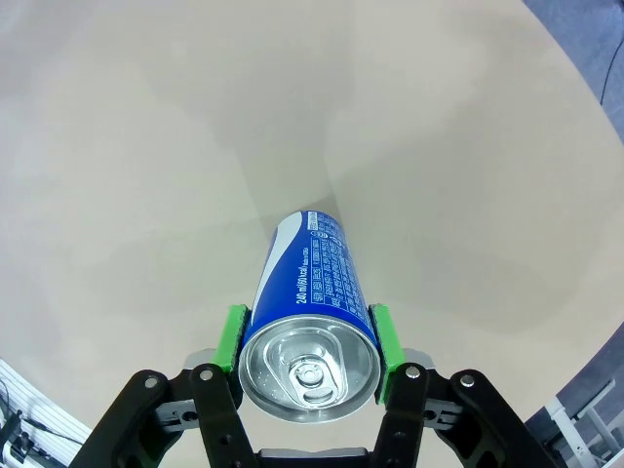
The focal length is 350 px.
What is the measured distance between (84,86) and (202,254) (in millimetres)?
159

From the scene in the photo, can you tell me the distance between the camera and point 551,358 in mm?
295

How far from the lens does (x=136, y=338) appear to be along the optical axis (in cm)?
28.1

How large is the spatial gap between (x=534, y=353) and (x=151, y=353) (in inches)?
14.32

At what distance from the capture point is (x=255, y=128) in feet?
0.726

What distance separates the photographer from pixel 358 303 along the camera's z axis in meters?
0.130

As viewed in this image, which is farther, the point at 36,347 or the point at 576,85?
the point at 36,347

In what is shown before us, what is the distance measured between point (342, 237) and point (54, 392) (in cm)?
39.5

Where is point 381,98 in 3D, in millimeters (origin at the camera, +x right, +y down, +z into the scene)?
(44, -91, 214)

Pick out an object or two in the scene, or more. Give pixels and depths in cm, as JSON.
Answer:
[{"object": "can", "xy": [310, 311], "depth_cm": 11.4}]

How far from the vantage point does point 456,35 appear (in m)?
0.197

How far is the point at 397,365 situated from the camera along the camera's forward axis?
4.19 inches

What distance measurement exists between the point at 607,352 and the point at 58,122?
2.267 m

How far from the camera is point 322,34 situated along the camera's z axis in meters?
0.200

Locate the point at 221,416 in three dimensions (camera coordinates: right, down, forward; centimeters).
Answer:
(-2.3, 4.5, 8.1)

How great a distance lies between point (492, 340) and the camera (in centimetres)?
28.2

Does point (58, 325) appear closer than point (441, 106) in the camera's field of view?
No

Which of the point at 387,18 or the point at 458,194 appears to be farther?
the point at 458,194
